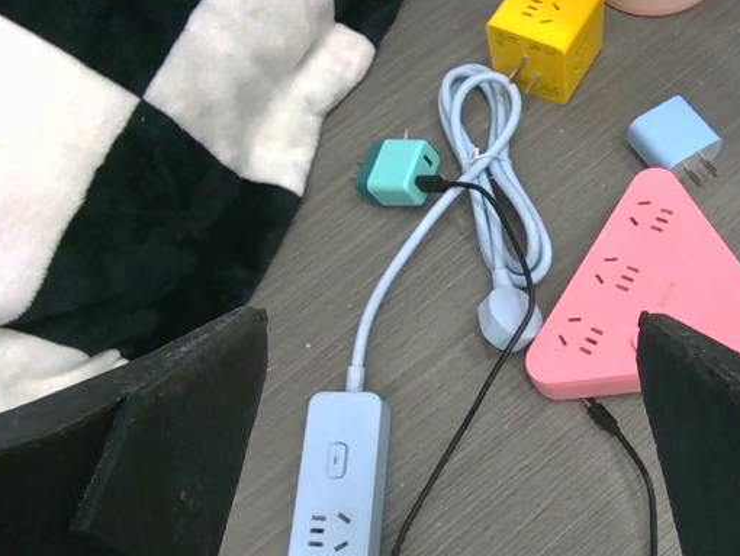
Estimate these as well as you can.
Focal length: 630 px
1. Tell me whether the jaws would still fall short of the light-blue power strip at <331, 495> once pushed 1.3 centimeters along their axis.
yep
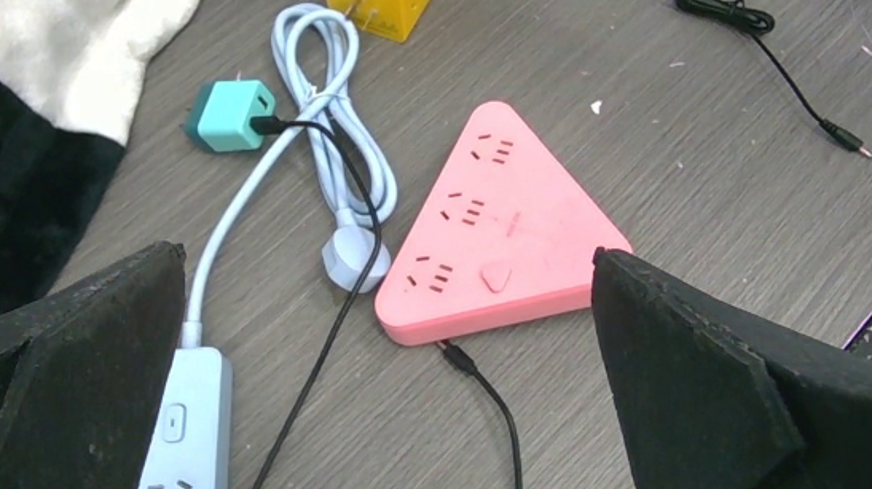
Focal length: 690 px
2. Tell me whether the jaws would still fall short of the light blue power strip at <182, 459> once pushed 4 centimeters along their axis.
nope
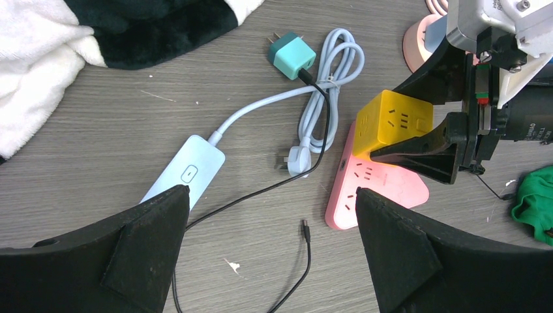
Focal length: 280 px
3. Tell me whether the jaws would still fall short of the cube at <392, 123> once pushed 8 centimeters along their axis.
yep
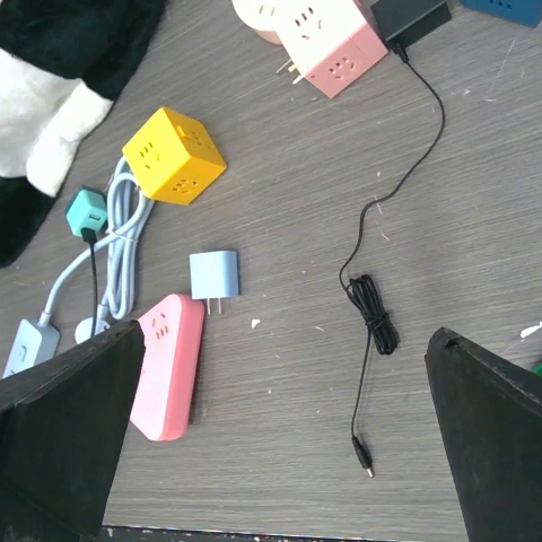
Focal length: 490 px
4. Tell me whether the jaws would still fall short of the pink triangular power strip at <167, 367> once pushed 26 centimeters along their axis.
nope
